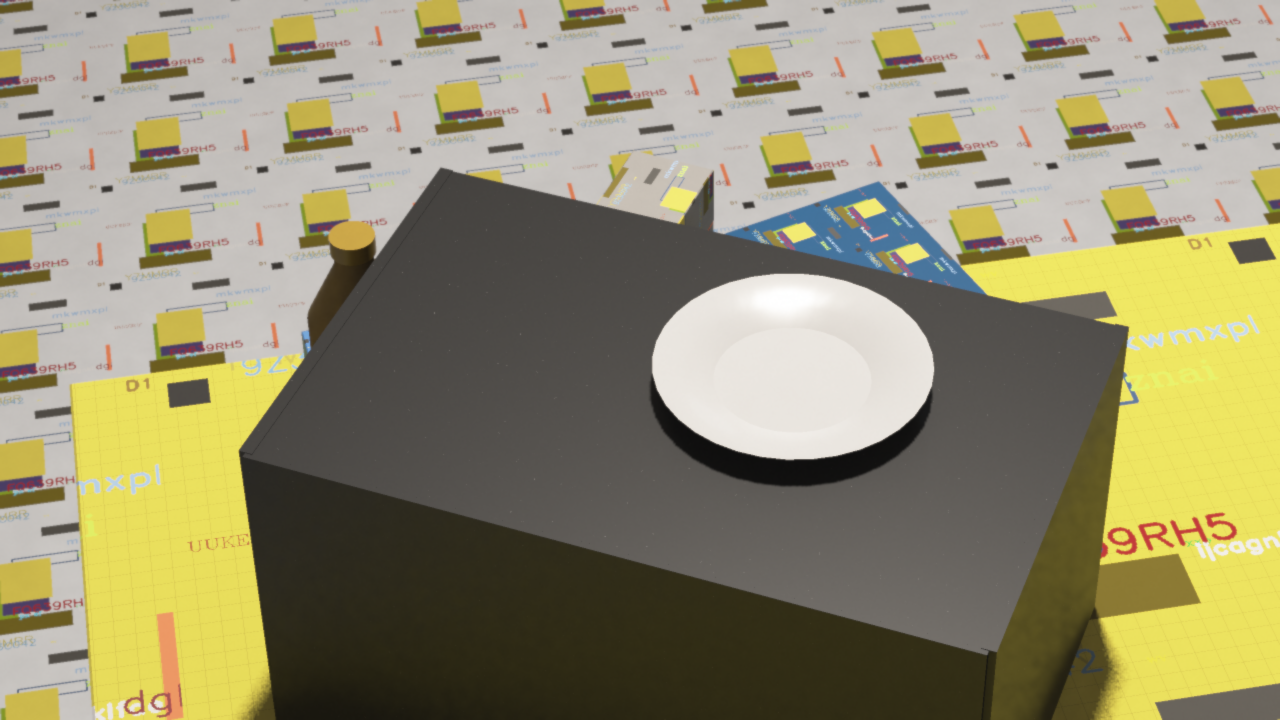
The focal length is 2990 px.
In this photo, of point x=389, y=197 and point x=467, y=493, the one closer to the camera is point x=467, y=493.
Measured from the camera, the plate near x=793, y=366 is 1.8 m away.
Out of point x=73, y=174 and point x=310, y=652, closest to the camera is point x=310, y=652.
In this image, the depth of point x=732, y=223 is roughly 3.4 m.
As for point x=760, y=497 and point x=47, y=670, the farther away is point x=47, y=670.
